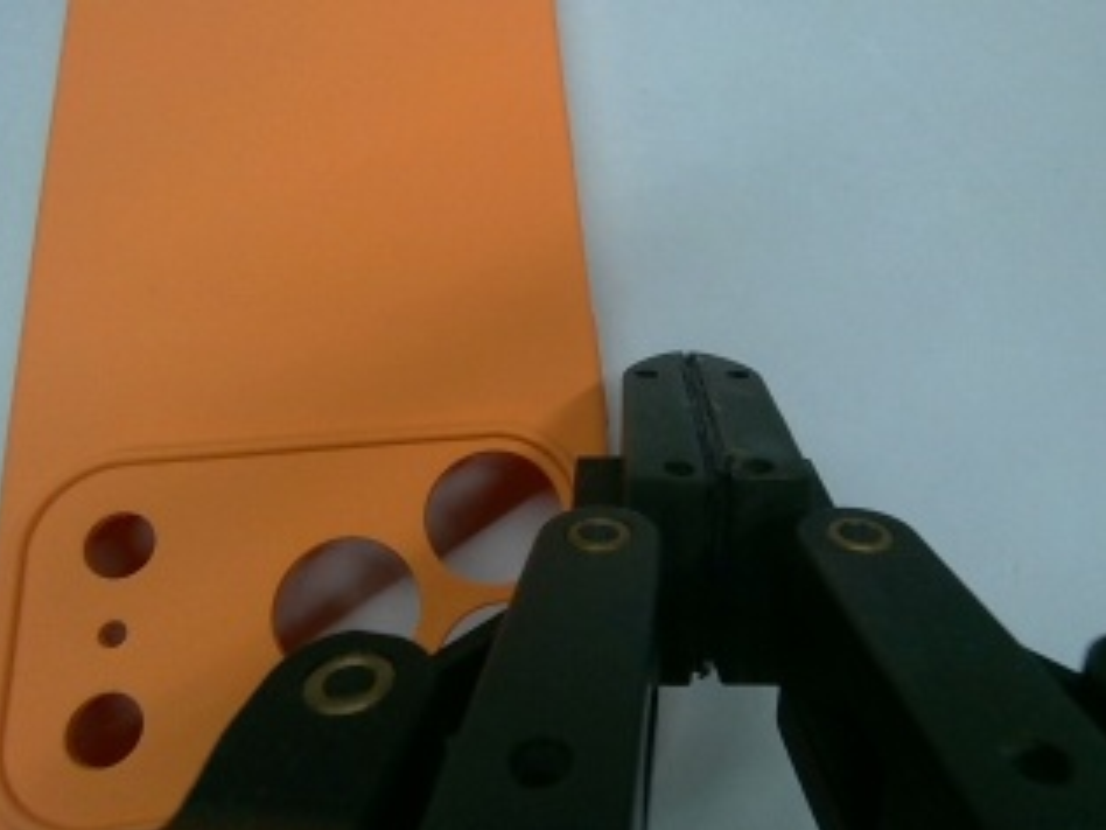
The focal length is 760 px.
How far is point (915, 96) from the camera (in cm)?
15.0
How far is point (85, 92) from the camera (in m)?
0.111
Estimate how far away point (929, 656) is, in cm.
5.5
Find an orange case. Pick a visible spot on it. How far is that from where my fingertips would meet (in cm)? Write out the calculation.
Where the fingertips would meet: pixel (698, 471), depth ~ 11.4 cm
Orange case: pixel (309, 313), depth ~ 10.5 cm
Forward = object depth - fingertip depth = 10.5 - 11.4 = -0.9 cm
Right of the fingertips ~ -5.5 cm
Down from the fingertips ~ -2.2 cm
Total distance = sqrt(forward**2 + right**2 + down**2) = sqrt((-0.9)**2 + (-5.5)**2 + (-2.2)**2) = 6.0 cm
